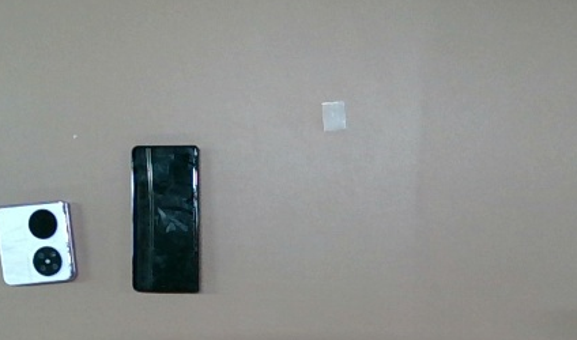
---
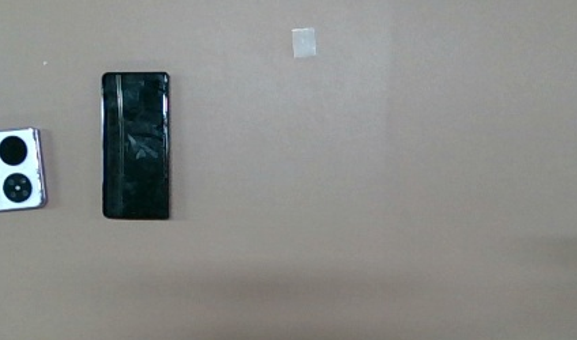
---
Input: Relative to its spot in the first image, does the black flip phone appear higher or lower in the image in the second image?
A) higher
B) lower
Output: A
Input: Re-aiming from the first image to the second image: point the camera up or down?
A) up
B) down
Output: B
